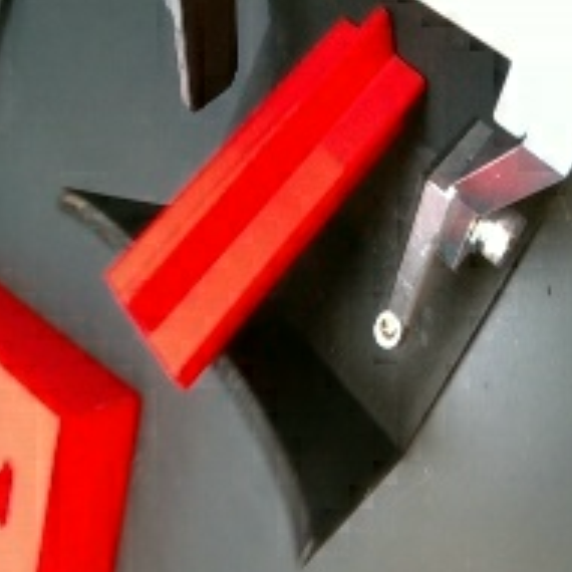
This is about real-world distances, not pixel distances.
Euclidean pixel (x=239, y=305)–pixel (x=109, y=67) = 0.182 metres
range to pixel (x=91, y=347) = 0.266 metres
depth of pixel (x=212, y=284) = 0.128 metres
depth difference (pixel (x=552, y=528) farther than pixel (x=239, y=305)) = 0.024 metres
farther object (pixel (x=404, y=422) | pixel (x=109, y=67)) = pixel (x=109, y=67)
distance from camera to pixel (x=16, y=109) = 0.305 metres
